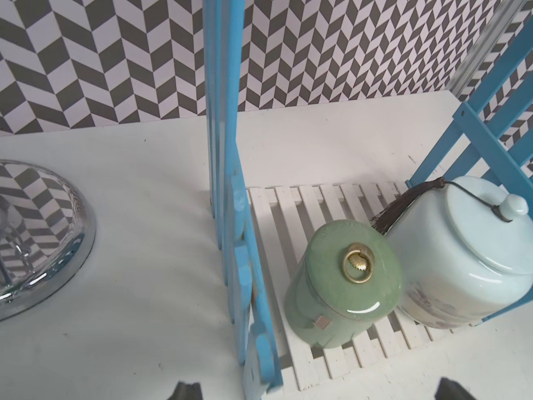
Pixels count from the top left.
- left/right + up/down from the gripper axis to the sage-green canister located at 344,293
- 0.028 m to the right, 0.040 m down
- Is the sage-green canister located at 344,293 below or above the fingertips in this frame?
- above
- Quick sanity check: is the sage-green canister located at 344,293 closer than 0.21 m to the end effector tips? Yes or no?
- yes
